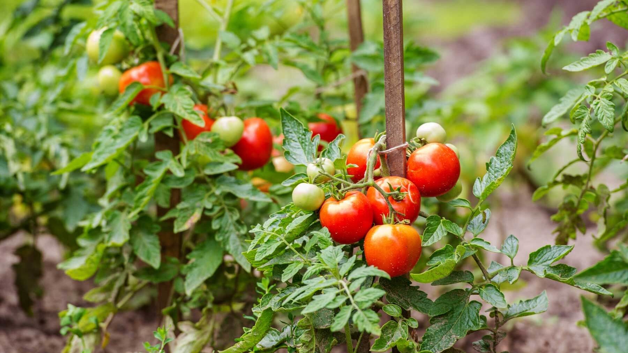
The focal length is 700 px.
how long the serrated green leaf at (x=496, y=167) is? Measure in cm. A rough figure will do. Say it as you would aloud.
nine centimetres
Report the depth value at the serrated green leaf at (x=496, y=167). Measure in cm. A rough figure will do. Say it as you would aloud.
eighty-two centimetres
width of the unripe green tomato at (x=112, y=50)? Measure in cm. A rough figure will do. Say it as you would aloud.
seven centimetres
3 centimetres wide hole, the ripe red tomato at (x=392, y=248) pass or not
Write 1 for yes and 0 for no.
0
